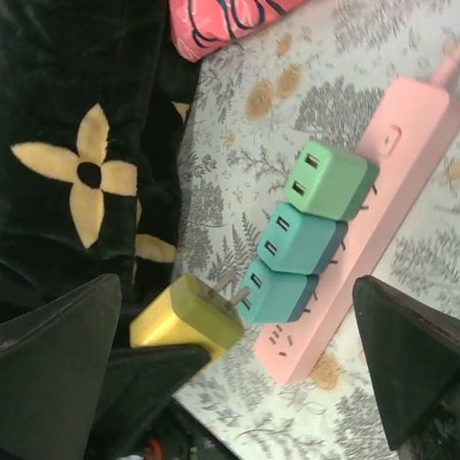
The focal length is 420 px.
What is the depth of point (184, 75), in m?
0.49
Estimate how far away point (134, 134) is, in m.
0.43
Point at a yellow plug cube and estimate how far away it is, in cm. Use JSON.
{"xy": [191, 316], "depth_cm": 19.5}
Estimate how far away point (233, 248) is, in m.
0.42
